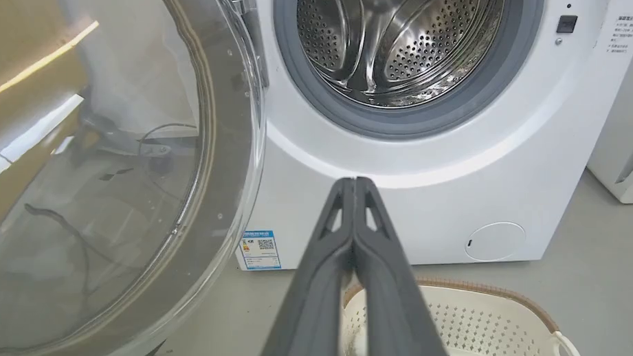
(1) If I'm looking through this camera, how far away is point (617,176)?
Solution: 29.7 inches
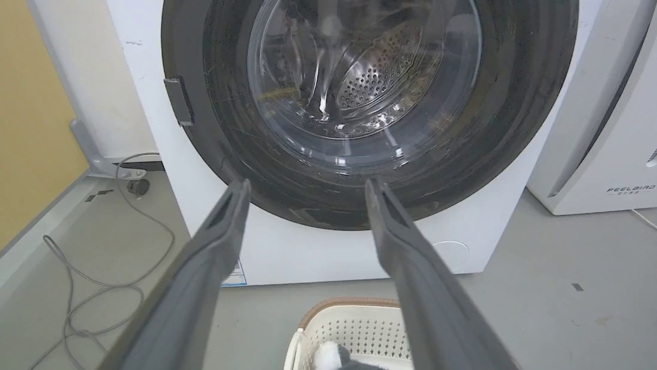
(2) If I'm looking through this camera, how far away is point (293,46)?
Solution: 15.4 inches
